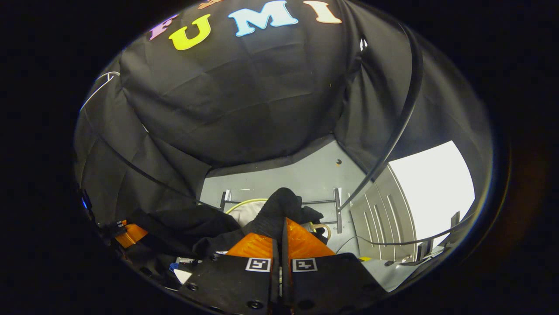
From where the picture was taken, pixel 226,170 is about 1.301 m away.
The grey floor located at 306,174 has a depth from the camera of 1.111 m.
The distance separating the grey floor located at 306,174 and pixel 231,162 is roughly 0.708 m.
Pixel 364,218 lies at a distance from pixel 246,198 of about 0.840 m.
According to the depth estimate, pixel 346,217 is 0.793 m from the camera.
